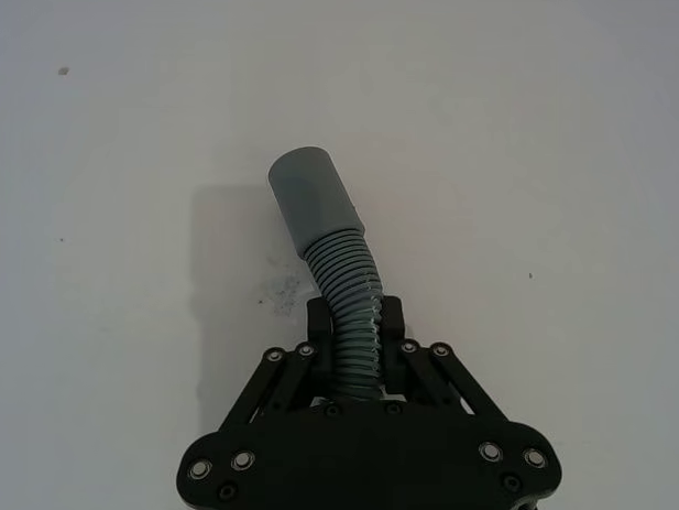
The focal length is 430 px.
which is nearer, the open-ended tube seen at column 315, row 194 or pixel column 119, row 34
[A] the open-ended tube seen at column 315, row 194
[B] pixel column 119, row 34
A

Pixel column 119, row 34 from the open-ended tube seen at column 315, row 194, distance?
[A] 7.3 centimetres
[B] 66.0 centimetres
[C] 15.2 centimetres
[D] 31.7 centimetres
C

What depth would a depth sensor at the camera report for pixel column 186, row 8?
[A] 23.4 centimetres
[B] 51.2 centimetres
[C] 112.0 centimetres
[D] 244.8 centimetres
A

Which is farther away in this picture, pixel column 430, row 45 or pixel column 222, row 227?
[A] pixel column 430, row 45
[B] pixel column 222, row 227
A

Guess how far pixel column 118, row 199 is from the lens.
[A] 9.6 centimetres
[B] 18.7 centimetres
B

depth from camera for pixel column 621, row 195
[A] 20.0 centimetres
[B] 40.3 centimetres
A

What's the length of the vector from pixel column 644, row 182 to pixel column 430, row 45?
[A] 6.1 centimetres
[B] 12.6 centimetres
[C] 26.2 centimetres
B

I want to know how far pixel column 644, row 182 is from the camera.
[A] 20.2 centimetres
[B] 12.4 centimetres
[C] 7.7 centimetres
A

